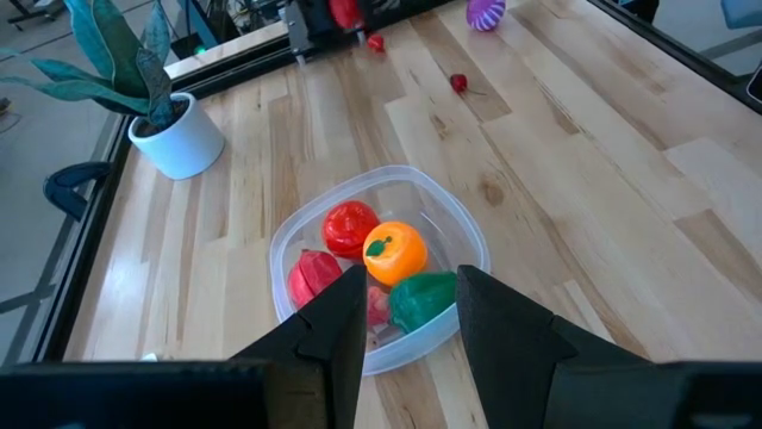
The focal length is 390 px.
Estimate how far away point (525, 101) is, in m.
0.442
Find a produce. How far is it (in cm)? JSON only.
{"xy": [395, 254], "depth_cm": 29.2}
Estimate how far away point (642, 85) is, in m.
0.409
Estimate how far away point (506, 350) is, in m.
0.074
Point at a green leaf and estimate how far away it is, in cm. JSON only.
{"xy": [120, 39], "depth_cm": 38.7}
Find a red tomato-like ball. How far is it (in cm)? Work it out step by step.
Pixel: (350, 222)
Opposite edges: (335, 253), (361, 201)
Apparent span = sqrt((361 - 335)**2 + (253 - 201)**2) = 58 px
True span ~ 5.2 cm
Distance = focal length * true span / apparent span = 390 * 5.2 / 58 = 35.0 cm
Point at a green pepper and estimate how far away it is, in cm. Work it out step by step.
Pixel: (422, 297)
Opposite edges: (409, 277), (435, 316)
Apparent span = sqrt((435 - 409)**2 + (316 - 277)**2) = 47 px
True span ~ 3.2 cm
Distance = focal length * true span / apparent span = 390 * 3.2 / 47 = 26.6 cm
